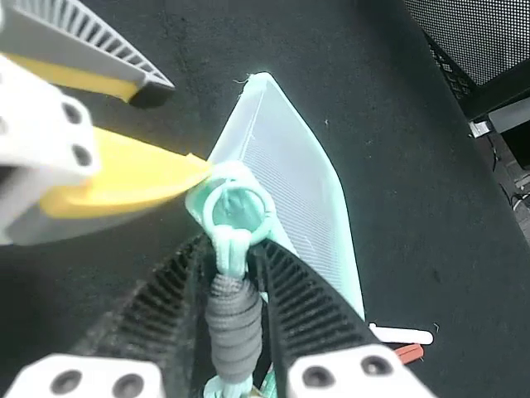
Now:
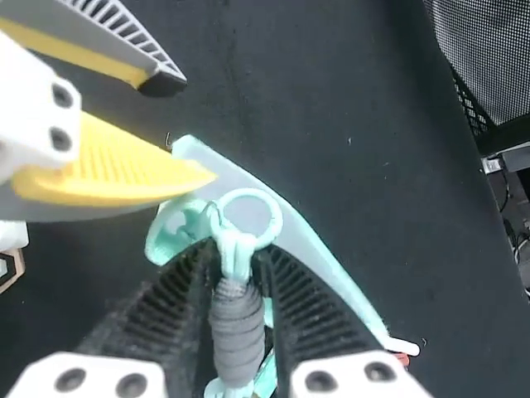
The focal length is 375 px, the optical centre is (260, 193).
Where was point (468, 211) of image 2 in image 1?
[463, 180]
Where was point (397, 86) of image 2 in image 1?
[370, 58]
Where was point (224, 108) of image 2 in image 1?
[183, 103]
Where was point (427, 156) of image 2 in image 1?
[412, 128]
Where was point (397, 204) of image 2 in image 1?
[387, 183]
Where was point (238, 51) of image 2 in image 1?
[190, 40]
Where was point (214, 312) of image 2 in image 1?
moved
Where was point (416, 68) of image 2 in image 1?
[387, 37]
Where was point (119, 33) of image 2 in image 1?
moved
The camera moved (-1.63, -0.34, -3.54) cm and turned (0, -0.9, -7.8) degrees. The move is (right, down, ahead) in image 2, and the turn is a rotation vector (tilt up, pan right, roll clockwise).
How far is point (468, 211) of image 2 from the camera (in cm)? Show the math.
In image 1: (463, 180)
Lens distortion: small
Corrected for the turn = (463, 180) rotated by (0, 0.9, 7.8) degrees = (471, 208)
Parallax in x = 471 - 468 = 3 px, too small to triangulate
Estimated depth ~ 46.6 cm
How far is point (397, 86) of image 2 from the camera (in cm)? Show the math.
In image 1: (370, 58)
Lens distortion: small
Corrected for the turn = (370, 58) rotated by (0, 0.9, 7.8) degrees = (394, 74)
Parallax in y = 74 - 86 = -12 px
Pixels from centre = 74 - 193 = -119 px
Depth = (focal length * move down - pixels from centre * move ahead) / parallax = (375 * (-0.34) - (-119) * (-3.54)) / (-12) = (-127.5 - 421.26) / (-12) = -548.76 / (-12) = 45.7 cm
